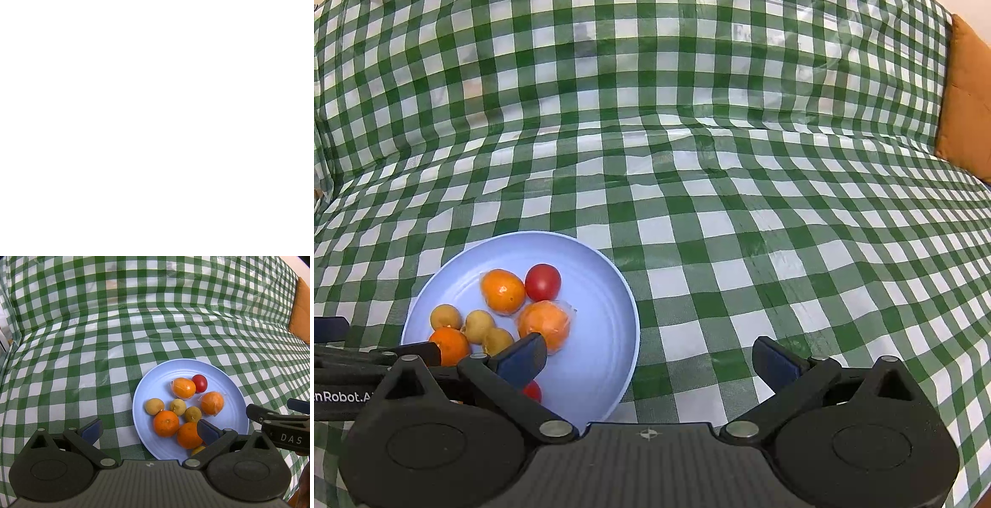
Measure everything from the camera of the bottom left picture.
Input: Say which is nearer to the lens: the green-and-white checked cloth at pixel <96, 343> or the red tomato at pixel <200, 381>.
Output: I'd say the red tomato.
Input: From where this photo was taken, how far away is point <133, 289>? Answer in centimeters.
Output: 36.3cm, roughly.
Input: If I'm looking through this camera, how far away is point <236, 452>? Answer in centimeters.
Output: Somewhere near 6.0cm.
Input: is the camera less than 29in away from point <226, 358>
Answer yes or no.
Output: yes
